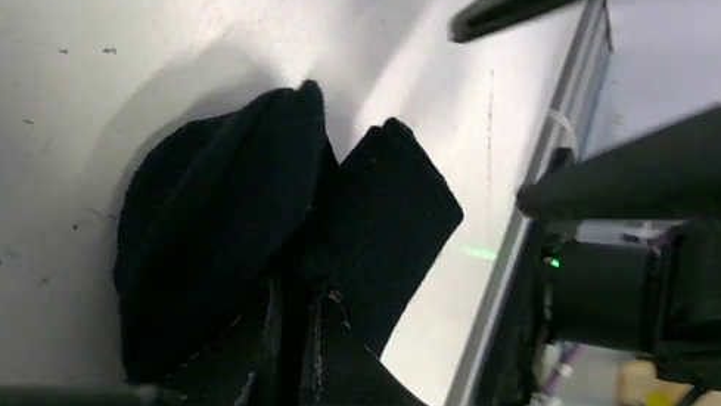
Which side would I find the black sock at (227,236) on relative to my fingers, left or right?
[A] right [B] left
[B]
